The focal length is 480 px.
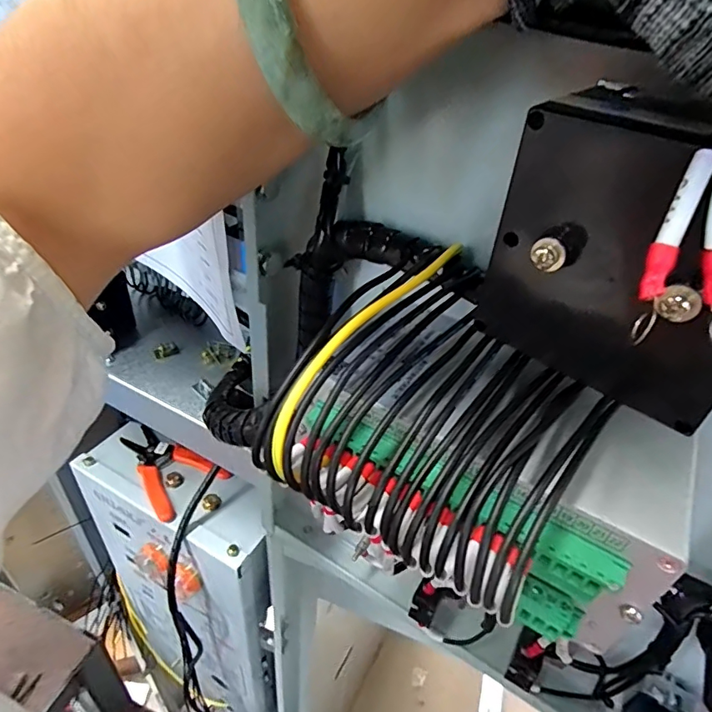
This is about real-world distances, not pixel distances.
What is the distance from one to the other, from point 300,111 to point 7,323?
117mm

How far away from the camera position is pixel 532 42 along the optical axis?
0.162 metres

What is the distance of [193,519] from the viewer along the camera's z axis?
561mm

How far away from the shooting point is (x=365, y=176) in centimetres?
22.2

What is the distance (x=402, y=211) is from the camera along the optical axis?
0.223 metres

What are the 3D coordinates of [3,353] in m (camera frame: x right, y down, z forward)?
(-0.115, -0.001, 0.158)

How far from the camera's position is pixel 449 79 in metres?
0.180

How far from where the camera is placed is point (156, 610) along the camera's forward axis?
78.0 centimetres

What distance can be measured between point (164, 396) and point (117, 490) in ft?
0.640

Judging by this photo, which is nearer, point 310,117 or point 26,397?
point 310,117

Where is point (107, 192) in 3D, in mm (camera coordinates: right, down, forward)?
(-84, -55, 164)

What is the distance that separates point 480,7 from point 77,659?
0.946 metres

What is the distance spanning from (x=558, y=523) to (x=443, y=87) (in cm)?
16.3

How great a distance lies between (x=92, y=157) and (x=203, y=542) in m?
0.482

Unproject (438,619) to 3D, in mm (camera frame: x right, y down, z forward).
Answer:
(60, 194, 355)

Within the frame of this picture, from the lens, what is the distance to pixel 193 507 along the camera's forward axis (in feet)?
1.792

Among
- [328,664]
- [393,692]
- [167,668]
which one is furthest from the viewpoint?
[393,692]

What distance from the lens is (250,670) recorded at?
2.400 ft

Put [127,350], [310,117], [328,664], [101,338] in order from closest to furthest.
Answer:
1. [310,117]
2. [101,338]
3. [127,350]
4. [328,664]

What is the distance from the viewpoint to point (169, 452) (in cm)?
62.6

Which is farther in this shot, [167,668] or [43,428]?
[167,668]

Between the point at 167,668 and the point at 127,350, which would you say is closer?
the point at 127,350

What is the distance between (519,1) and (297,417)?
122 mm
